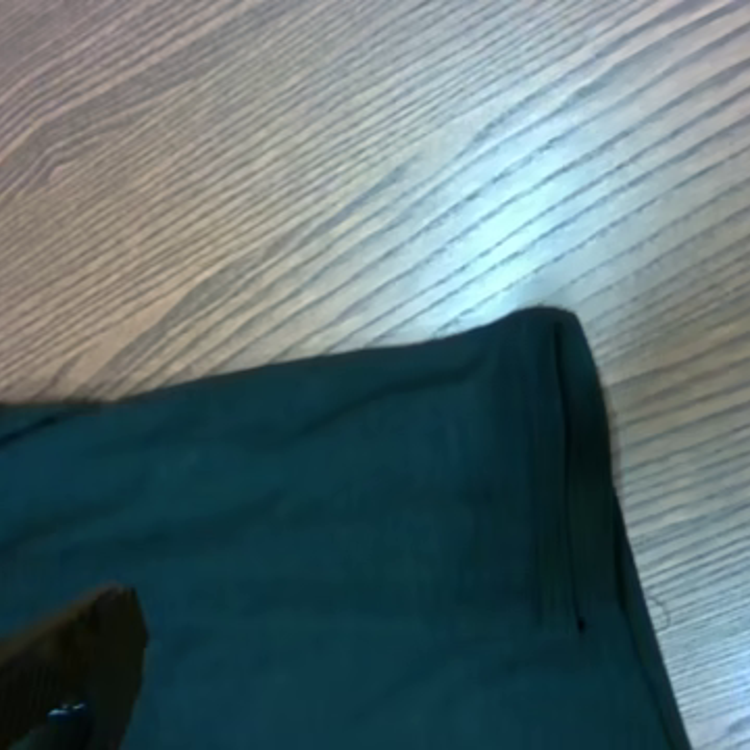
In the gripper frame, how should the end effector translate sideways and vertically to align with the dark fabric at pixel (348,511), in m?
Move the gripper 0.052 metres to the left and 0.120 metres down.
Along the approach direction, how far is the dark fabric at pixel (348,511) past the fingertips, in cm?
About 18.9 centimetres along the axis.
